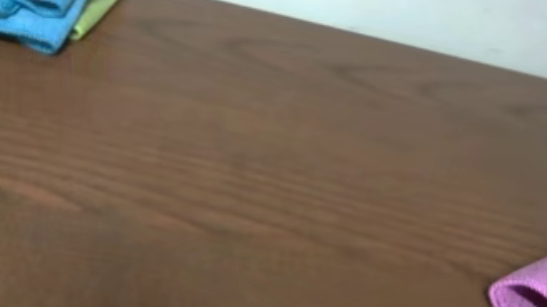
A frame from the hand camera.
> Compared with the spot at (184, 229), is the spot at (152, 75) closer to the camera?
no
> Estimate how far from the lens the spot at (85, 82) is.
41.0cm
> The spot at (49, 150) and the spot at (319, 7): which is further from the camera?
the spot at (319, 7)
